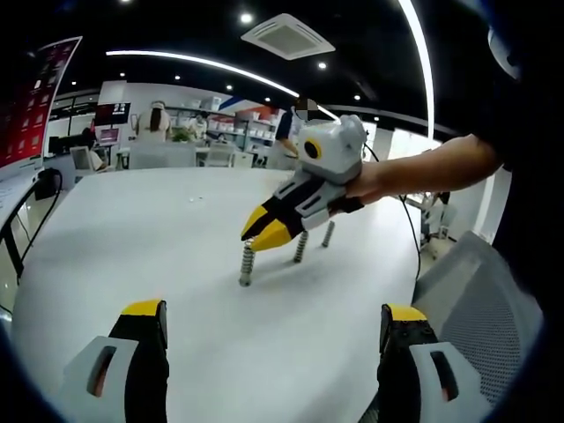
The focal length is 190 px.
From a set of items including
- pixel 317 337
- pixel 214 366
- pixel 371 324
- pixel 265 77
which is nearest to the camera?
pixel 214 366

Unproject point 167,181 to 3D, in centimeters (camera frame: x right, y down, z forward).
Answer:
(-45.3, -15.0, 65.7)

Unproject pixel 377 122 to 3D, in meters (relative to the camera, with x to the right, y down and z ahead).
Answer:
(3.025, -2.926, 4.572)

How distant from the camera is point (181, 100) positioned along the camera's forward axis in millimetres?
3835

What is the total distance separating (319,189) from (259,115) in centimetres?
594.0

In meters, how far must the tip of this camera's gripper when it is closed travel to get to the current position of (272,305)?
0.114

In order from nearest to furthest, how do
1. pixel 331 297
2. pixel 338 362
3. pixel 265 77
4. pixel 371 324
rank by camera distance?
1. pixel 338 362
2. pixel 371 324
3. pixel 331 297
4. pixel 265 77

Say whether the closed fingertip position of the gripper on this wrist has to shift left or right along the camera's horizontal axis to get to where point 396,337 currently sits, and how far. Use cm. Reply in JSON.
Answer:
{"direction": "right", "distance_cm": 5.2}

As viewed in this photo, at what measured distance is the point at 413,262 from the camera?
0.389m

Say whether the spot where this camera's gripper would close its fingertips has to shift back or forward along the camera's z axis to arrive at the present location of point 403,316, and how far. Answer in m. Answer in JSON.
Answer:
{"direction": "back", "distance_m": 0.039}

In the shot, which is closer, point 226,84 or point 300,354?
point 300,354

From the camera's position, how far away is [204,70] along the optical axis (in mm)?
3694

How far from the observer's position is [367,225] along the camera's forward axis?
60.3 centimetres

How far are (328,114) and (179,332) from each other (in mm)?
6369

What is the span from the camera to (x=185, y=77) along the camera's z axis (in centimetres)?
356.7

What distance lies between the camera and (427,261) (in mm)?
2144

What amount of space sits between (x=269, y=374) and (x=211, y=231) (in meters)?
0.295

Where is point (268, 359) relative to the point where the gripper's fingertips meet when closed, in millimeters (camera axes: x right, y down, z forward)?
(-14, 78, 28)

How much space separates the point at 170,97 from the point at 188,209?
5.302 metres

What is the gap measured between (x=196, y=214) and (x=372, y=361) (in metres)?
0.449

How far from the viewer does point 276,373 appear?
0.129 meters

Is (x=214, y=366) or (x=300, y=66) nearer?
(x=214, y=366)

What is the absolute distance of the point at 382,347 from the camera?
0.070m

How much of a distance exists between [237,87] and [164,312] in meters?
6.021

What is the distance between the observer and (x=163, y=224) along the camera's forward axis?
1.129 ft

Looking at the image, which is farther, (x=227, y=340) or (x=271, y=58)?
(x=271, y=58)

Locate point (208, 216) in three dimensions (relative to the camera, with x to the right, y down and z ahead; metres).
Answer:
(-0.169, -0.005, 0.427)
